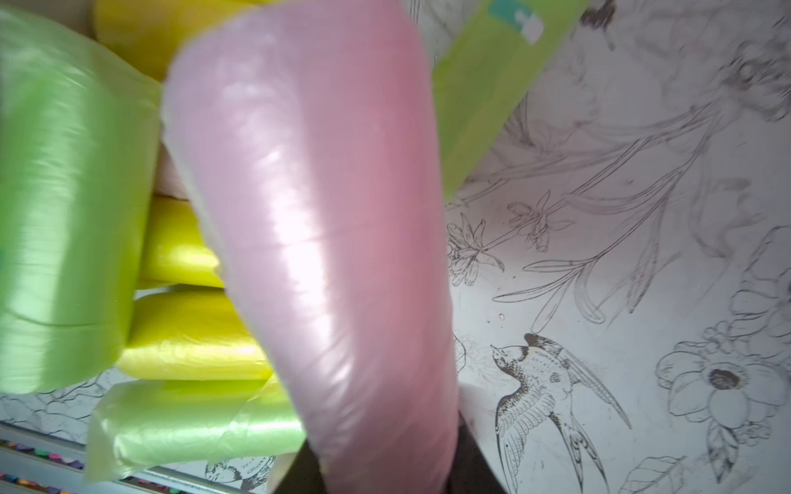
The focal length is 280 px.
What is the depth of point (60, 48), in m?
0.10
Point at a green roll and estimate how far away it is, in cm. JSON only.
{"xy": [78, 110], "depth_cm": 10.6}
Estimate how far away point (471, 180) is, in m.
0.19
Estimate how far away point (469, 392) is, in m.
0.21
